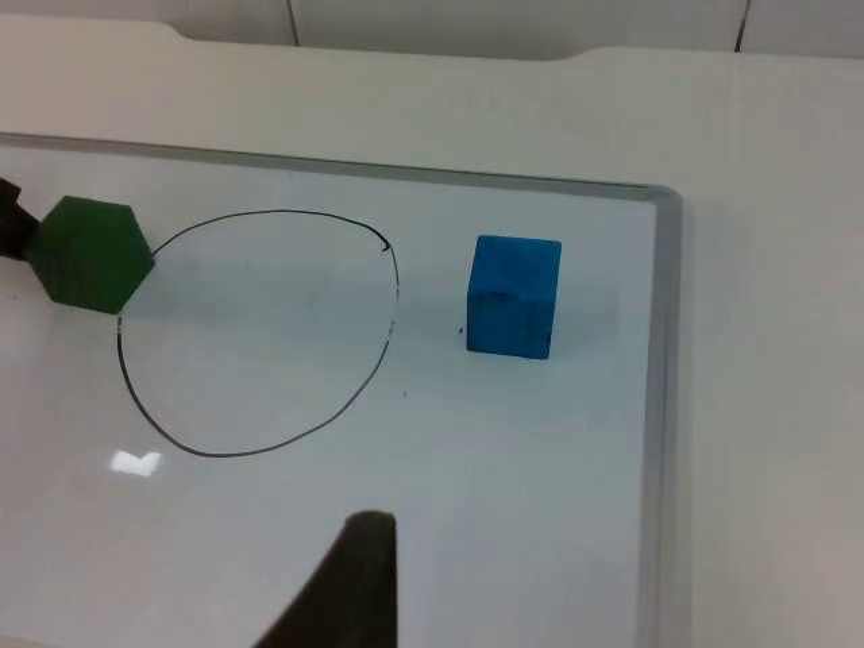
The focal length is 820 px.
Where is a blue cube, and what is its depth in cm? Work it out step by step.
Location: (515, 270)
Opposite edges: (505, 354), (517, 238)
Size in the image = √((517 − 505)² + (354 − 238)²) = 117 px
Actual size ≈ 6.7 cm
Distance from the camera = focal length × actual size / size in the image = 820 × 6.7 / 117 = 47.0 cm
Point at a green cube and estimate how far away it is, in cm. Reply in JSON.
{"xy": [88, 255], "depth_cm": 48.9}
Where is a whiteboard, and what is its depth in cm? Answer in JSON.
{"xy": [515, 469], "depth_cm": 43.0}
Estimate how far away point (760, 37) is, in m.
0.68
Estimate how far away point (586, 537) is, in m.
0.40
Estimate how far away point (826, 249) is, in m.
0.53
